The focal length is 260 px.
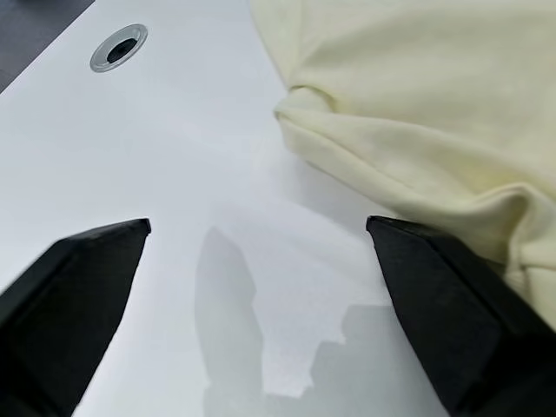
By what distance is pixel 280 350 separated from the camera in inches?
4.13

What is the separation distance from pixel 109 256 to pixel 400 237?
84 mm

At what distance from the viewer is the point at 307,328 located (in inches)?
4.14

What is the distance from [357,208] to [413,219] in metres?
0.030

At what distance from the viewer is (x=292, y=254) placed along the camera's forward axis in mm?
121

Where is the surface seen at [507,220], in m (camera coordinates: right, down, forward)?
(0.065, 0.000, 0.075)

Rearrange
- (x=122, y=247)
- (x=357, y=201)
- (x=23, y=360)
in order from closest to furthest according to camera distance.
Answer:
(x=23, y=360) < (x=122, y=247) < (x=357, y=201)

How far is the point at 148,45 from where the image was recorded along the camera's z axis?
0.792 ft

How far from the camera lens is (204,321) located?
0.391 feet

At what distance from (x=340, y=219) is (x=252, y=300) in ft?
0.177

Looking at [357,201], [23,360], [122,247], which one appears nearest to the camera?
[23,360]

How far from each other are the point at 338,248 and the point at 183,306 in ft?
0.255

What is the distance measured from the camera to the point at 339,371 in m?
0.095

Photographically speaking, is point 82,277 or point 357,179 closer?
point 82,277

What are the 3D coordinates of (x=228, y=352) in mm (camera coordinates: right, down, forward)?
(-21, 55, 110)

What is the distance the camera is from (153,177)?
169 millimetres

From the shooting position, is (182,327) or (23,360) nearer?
(23,360)

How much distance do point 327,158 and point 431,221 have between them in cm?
4.5

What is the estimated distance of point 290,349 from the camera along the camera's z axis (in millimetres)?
104

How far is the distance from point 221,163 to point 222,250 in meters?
0.056

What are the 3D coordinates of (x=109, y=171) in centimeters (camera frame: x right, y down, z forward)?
(-11.7, -3.4, 18.2)

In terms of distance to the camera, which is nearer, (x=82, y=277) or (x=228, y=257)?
(x=82, y=277)

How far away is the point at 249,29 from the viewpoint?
0.670ft
